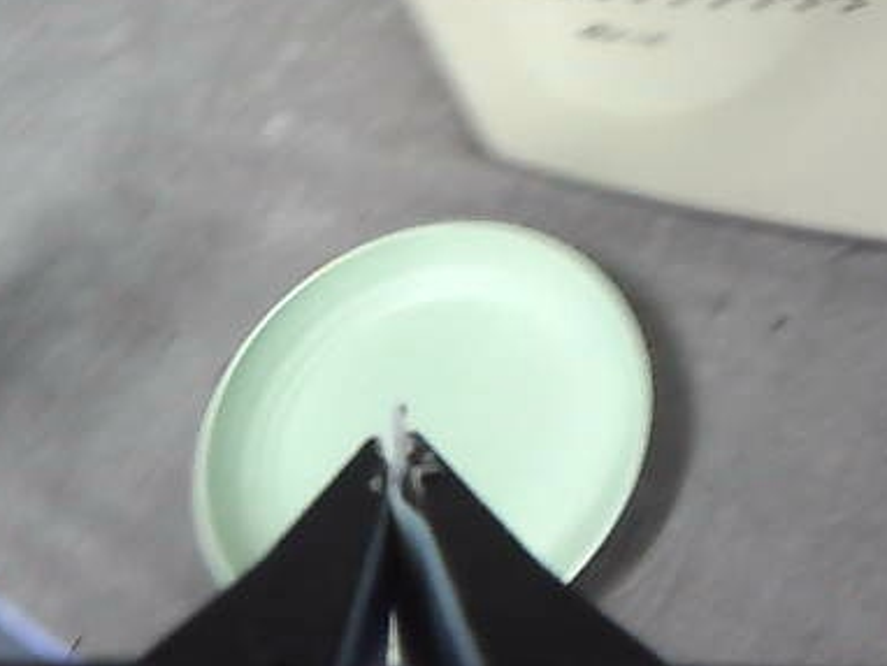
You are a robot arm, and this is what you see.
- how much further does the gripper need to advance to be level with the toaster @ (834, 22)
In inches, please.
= 8.2
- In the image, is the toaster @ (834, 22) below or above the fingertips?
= above
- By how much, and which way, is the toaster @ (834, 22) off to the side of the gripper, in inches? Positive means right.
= 5.3
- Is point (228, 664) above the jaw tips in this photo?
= no
